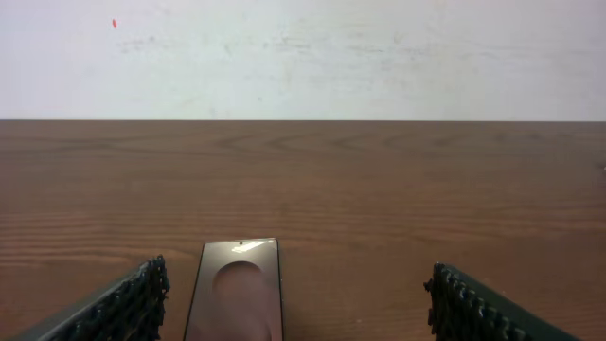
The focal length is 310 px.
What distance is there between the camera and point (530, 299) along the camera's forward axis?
0.965ft

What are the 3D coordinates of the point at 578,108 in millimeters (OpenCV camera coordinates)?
(654, -151, 730)

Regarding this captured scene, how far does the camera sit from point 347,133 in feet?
1.957

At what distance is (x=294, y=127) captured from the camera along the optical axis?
1.972 feet

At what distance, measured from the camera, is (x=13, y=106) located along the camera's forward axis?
54.3cm

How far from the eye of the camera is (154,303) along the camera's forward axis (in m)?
0.085

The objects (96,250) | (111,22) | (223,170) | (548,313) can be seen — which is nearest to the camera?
(548,313)

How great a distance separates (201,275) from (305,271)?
0.330 feet

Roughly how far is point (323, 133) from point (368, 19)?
0.220m

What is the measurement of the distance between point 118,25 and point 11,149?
0.253 meters

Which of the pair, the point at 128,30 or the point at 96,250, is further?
the point at 128,30

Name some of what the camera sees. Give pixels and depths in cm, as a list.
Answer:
- phone [240, 290]: 28.1 cm

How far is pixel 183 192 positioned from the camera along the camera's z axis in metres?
0.402

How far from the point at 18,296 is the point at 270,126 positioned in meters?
0.427

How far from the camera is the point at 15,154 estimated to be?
0.454 meters

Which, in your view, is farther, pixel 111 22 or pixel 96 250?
pixel 111 22

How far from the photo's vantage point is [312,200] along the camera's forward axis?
40.6cm

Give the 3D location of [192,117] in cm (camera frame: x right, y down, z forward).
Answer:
(-21.9, -10.4, 59.7)
